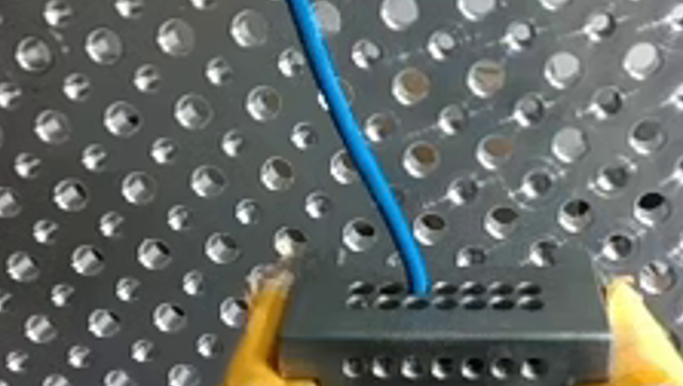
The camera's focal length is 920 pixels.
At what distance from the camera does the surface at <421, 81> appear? 241 mm
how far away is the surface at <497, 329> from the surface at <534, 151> 135 mm
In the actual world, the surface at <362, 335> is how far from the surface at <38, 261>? 187 mm
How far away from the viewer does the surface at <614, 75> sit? 230 mm
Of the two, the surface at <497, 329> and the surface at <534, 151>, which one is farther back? the surface at <534, 151>
